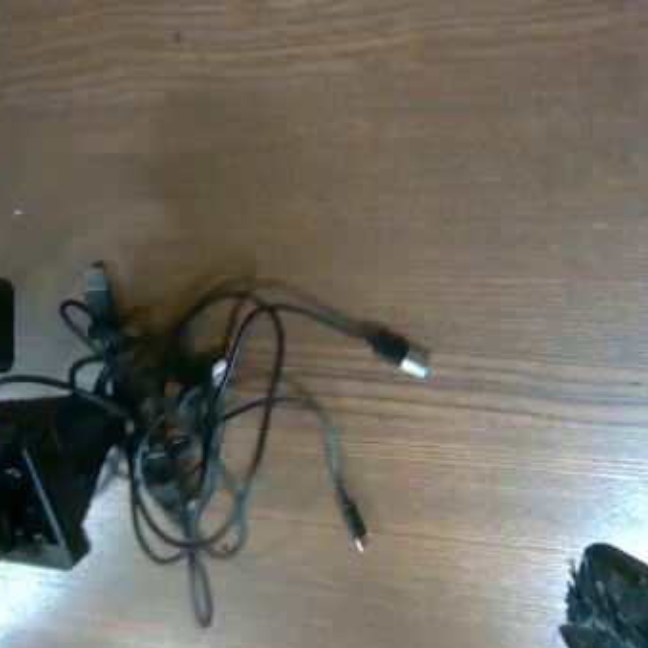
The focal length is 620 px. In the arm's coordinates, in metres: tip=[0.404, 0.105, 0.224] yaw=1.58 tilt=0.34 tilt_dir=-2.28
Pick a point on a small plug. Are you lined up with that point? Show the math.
Small plug: pixel (394, 350)
Going straight down, the gripper lands at: (401, 320)
Gap right in the picture ~ -0.003 m
Gap up in the picture ~ -0.016 m
Picture right, in the arm's axes = (cos(yaw), sin(yaw)) = (cos(1.58), sin(1.58)) = (-0.009, 1.000)
Picture up, in the arm's axes = (-sin(yaw), cos(yaw)) = (-1.000, -0.009)
Move = gap right * picture right + gap up * picture up = -0.003 * (-0.009, 1.000) + (-0.016) * (-1.000, -0.009) = (0.016, -0.003) m
New position = tip + move = (0.404, 0.105) + (0.016, -0.003) = (0.420, 0.102) m
Length of the move = sqrt(0.016**2 + (-0.003)**2) = 0.016 m
Lined up (within 0.02 m)? 0.016 < 0.02, so yes
